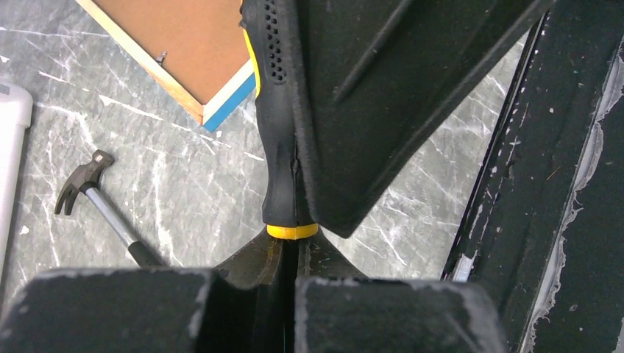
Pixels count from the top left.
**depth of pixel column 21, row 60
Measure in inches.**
16.8 inches

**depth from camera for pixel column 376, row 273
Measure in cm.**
28.0 centimeters

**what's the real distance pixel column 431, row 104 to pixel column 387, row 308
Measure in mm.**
57 millimeters

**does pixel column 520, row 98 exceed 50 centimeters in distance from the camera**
no

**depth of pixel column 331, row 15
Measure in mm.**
70 millimeters

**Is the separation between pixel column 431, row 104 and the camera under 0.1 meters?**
yes

